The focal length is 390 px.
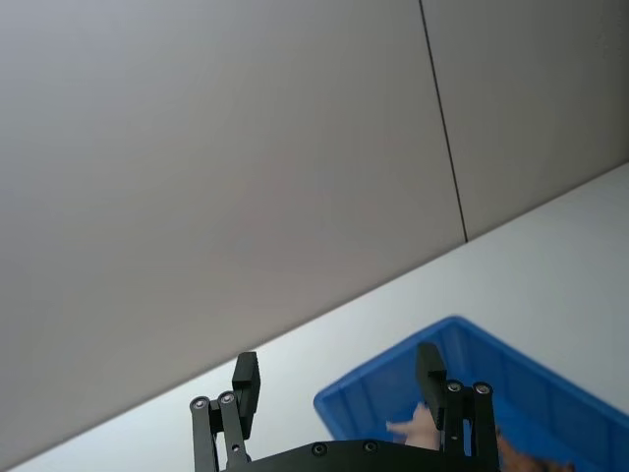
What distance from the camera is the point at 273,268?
0.575 m

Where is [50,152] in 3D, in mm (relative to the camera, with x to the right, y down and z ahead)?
(-308, -89, 445)

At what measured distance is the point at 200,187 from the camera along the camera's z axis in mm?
513

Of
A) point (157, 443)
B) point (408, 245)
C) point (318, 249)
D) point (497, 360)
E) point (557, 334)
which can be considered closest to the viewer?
point (497, 360)

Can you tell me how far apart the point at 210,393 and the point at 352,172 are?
37.0cm

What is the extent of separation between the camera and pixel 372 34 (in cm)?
54.7

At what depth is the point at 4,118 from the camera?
42.2cm

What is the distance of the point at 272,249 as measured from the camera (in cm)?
56.7

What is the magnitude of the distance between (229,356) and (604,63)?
832 millimetres

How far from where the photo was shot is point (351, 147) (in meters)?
0.574

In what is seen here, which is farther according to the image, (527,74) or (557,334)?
(527,74)

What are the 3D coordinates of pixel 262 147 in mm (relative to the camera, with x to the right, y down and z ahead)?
(-73, -112, 530)

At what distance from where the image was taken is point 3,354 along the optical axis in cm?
47.2

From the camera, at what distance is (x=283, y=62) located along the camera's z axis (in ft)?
1.687

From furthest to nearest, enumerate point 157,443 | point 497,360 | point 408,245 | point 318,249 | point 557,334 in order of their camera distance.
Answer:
point 408,245, point 318,249, point 157,443, point 557,334, point 497,360

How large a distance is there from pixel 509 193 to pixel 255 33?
0.511 metres

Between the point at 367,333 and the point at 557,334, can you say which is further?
the point at 367,333

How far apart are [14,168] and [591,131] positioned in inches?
36.37

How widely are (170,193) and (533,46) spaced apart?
0.625 metres

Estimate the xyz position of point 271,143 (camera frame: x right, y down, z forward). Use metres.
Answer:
(-0.061, -0.119, 0.533)

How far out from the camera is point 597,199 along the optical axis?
68.2 cm

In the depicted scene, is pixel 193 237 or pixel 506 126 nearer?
pixel 193 237

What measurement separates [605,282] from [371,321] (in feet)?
0.993
